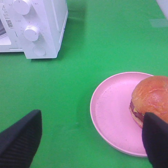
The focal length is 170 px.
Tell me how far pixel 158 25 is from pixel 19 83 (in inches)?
19.98

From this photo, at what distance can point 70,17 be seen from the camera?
698 millimetres

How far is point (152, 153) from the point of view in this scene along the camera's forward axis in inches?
4.12

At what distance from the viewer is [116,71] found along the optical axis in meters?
0.48

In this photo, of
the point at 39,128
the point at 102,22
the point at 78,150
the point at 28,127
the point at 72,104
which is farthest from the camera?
the point at 102,22

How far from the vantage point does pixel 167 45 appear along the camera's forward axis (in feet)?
1.75

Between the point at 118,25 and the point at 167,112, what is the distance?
439 millimetres

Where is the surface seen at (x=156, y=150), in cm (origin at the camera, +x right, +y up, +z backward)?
(4.1, -3.8, -10.0)

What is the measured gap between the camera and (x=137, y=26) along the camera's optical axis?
2.022ft

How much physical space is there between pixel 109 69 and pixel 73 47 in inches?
6.20

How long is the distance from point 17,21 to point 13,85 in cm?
16.4

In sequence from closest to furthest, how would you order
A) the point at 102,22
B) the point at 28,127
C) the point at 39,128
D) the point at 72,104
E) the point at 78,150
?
the point at 28,127
the point at 39,128
the point at 78,150
the point at 72,104
the point at 102,22

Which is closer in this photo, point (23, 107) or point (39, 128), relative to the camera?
point (39, 128)

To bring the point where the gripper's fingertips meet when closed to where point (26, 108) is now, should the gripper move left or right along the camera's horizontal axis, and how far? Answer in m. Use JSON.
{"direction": "left", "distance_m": 0.143}

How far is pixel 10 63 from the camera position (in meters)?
0.55

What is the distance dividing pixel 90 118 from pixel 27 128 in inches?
12.02

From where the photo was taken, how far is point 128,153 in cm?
32.0

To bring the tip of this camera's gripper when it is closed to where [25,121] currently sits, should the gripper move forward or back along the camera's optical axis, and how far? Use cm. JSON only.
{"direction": "back", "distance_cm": 2.3}

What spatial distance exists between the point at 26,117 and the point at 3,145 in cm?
2.9

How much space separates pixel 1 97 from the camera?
1.505 ft

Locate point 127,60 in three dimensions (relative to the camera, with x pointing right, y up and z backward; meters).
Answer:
(0.128, 0.070, -0.506)

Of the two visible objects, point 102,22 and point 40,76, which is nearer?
point 40,76

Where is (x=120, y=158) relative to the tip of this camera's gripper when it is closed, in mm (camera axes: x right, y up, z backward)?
(61, -113, -209)

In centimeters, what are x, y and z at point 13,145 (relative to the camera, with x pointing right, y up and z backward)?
(-3.0, -2.6, -7.9)

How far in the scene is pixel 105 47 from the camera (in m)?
0.56

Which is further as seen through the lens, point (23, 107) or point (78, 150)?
point (23, 107)

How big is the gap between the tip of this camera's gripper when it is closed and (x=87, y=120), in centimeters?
27.3
